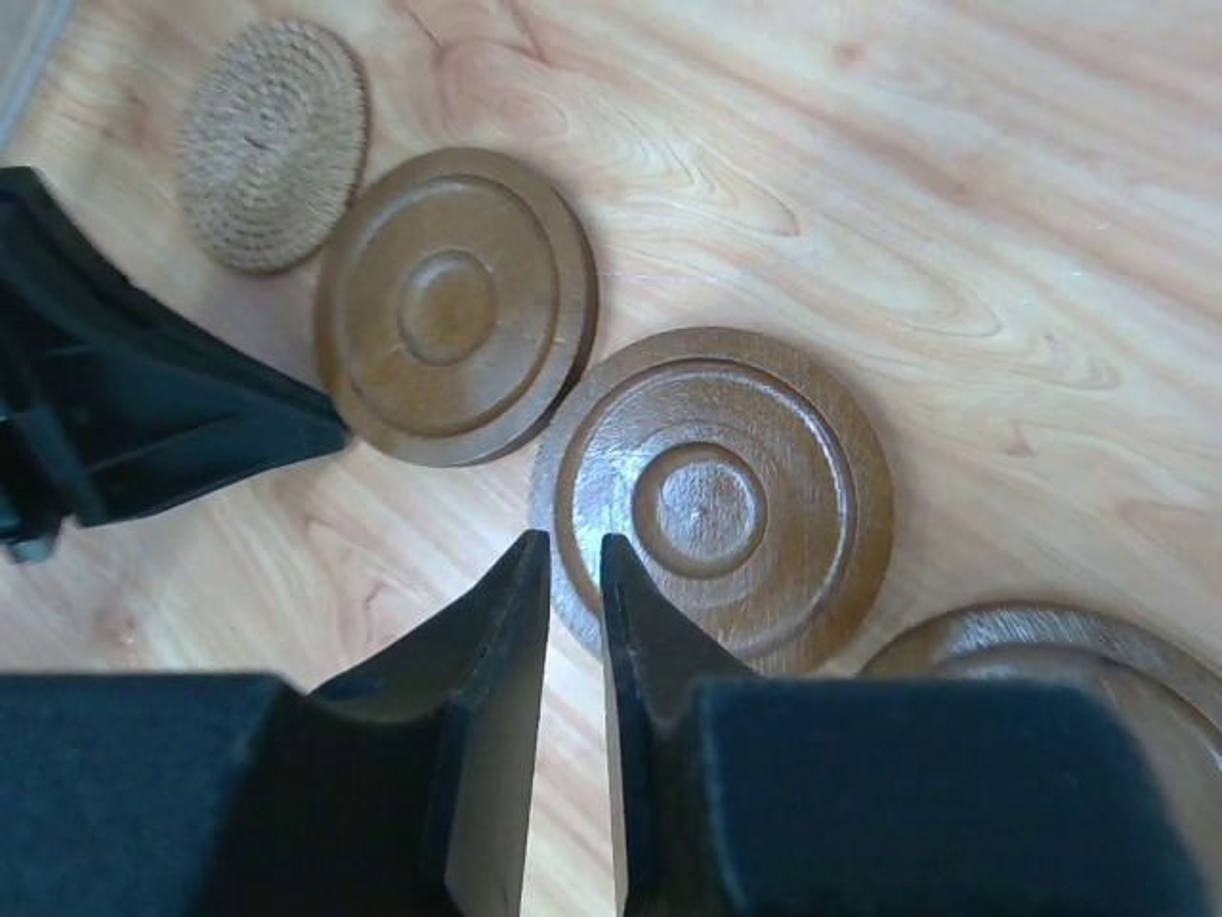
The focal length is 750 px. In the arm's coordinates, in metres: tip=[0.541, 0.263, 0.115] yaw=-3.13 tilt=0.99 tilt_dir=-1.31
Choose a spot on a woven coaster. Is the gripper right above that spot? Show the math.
Woven coaster: at (273, 138)
Where the gripper would land: (677, 537)
Error right in the image ≈ -0.163 m
Error up in the image ≈ 0.154 m
Image right, in the arm's axes = (cos(yaw), sin(yaw)) = (cos(-3.13), sin(-3.13)) = (-1.000, -0.012)
Image up, in the arm's axes = (-sin(yaw), cos(yaw)) = (0.012, -1.000)
Move = error right * image right + error up * image up = -0.163 * (-1.000, -0.012) + 0.154 * (0.012, -1.000) = (0.165, -0.152) m
New position = tip + move = (0.541, 0.263) + (0.165, -0.152) = (0.706, 0.111) m
Distance to move = sqrt(0.165^2 + (-0.152)^2) = 0.224 m
Lined up (within 0.02 m)? 0.224 >= 0.02, so no
